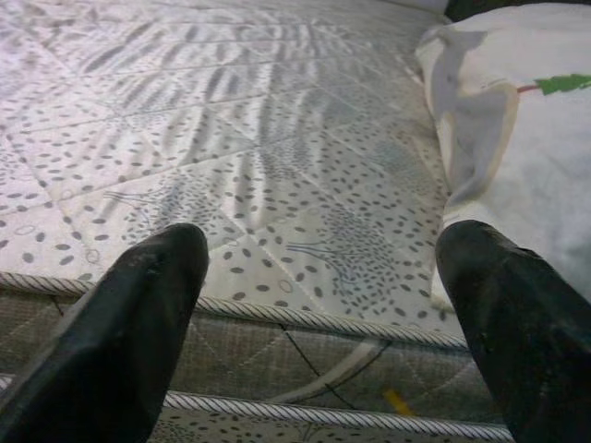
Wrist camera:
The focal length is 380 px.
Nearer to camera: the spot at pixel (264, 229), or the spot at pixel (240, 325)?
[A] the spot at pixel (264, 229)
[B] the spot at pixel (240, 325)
[B]
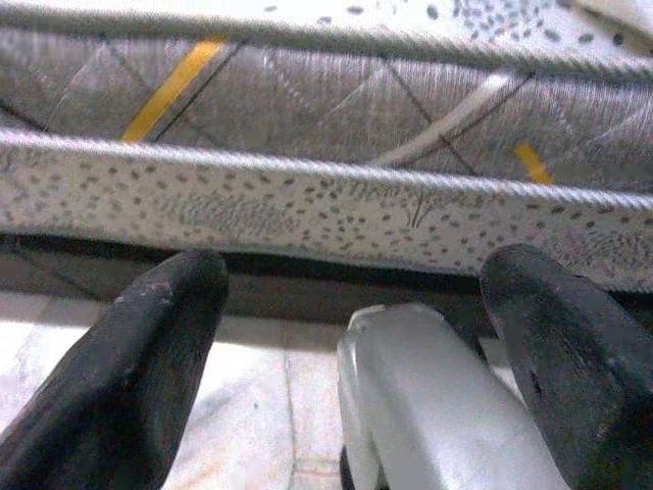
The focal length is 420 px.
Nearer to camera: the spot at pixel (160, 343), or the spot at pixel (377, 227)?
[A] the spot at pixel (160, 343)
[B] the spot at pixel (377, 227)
[A]
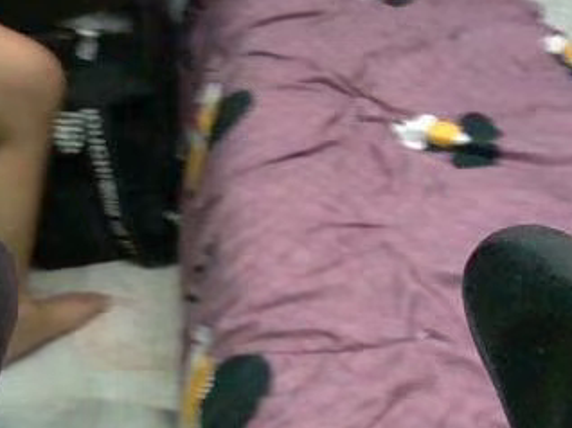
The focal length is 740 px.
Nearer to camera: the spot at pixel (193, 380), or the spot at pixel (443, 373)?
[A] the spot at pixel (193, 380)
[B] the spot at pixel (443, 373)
[B]
